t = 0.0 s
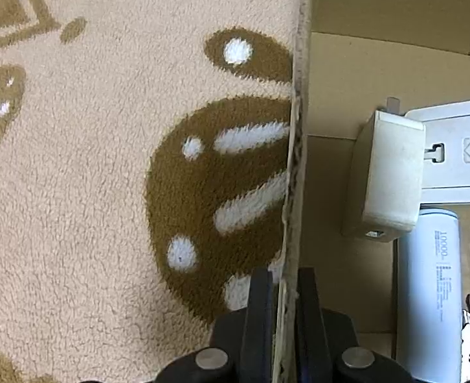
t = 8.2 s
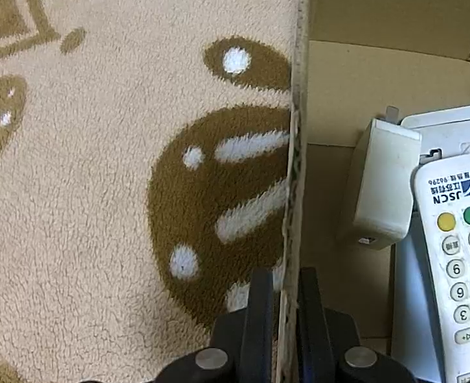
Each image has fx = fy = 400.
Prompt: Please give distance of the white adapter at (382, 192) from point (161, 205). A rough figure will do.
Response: 0.11 meters or so.

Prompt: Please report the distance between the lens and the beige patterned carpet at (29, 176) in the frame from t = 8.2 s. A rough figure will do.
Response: 0.22 meters.

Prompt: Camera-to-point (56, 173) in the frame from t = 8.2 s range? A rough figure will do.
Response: Maybe 0.22 meters.

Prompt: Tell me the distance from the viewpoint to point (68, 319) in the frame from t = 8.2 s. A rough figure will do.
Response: The camera is 0.19 meters from point (68, 319) in the frame from t = 8.2 s.

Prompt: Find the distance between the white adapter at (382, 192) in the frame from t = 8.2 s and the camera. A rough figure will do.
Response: Maybe 0.15 meters.

